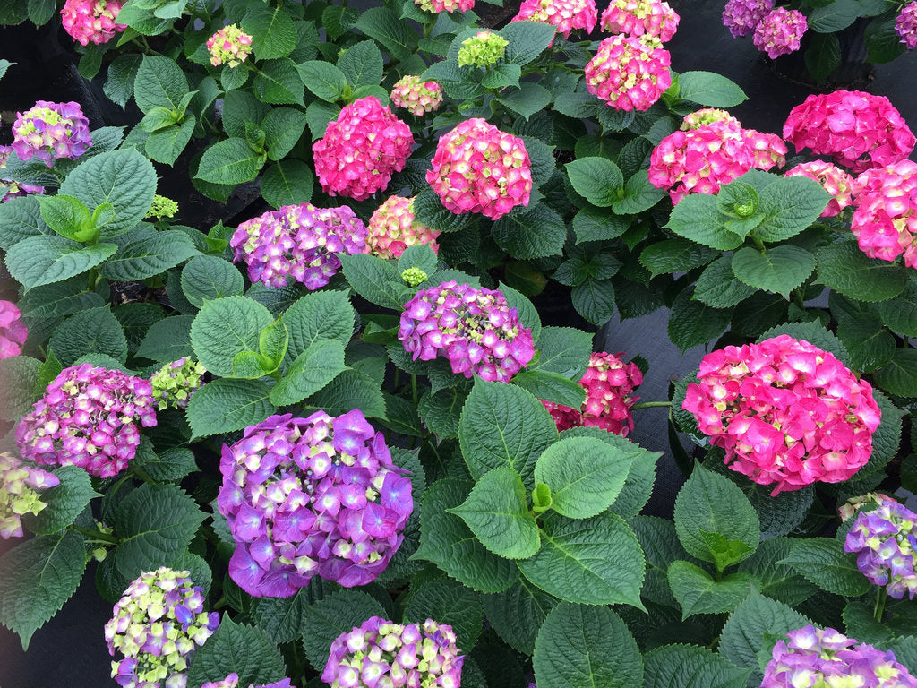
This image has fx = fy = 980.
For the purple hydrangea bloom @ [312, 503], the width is 5.6 in.
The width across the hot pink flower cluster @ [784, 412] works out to 6.9 in.
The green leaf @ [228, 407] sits 34.4 in from the camera.
